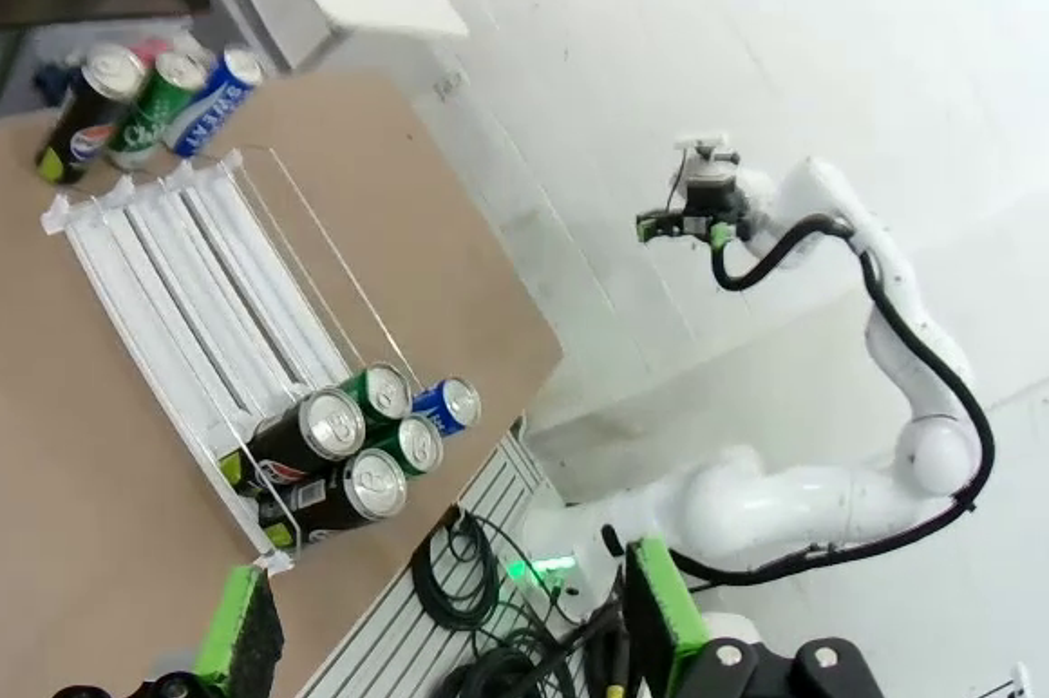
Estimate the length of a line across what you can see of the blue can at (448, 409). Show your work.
Actual size ≈ 4.8 cm
Edge pixels: (436, 384), (460, 431)
Size in pixels = √((460 - 436)² + (431 - 384)²) = 53 px
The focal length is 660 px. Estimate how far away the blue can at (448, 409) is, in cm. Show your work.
Distance = focal length × actual size / size in pixels = 660 × 4.8 / 53 = 59.8 cm
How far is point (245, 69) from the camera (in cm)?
57.0
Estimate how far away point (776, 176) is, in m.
1.667
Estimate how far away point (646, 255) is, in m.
1.955
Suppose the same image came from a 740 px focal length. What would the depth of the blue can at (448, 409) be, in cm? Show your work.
Distance = focal length × actual size / size in pixels = 740 × 4.8 / 53 = 67.0 cm
